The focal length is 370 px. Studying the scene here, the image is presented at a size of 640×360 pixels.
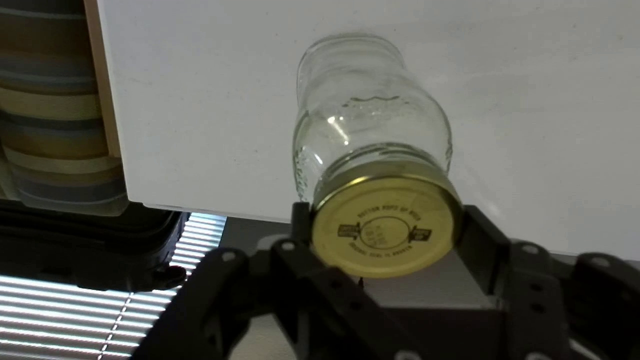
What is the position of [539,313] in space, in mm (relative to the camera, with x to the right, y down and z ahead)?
(51, 31, 86)

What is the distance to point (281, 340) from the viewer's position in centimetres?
70.5

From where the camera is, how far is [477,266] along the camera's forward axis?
14.3 cm

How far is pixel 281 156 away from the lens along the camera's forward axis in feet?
1.116

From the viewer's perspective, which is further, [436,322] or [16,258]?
[16,258]

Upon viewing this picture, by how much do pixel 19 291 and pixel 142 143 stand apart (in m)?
0.629

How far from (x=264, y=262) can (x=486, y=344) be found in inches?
2.65

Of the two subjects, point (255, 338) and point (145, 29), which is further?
point (255, 338)

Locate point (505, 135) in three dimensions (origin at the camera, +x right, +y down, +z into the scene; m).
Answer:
(0.167, -0.042, 0.333)

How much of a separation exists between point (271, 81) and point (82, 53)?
7.21 inches

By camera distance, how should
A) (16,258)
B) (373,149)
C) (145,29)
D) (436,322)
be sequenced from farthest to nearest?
(16,258)
(145,29)
(373,149)
(436,322)

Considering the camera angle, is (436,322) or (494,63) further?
(494,63)

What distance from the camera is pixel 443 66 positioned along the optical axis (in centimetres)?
29.6

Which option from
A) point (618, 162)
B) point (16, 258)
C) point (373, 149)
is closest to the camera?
point (373, 149)

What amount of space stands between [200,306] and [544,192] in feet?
1.241

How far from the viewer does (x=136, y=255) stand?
68.7 centimetres

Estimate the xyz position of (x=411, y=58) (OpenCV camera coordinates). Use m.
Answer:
(0.073, -0.099, 0.292)

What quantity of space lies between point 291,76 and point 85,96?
8.36 inches

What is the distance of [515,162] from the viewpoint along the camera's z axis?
349 millimetres

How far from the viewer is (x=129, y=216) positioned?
0.651 m

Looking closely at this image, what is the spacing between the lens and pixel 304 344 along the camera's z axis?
104mm

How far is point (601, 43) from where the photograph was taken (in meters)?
0.287

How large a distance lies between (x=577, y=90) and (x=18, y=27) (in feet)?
1.561
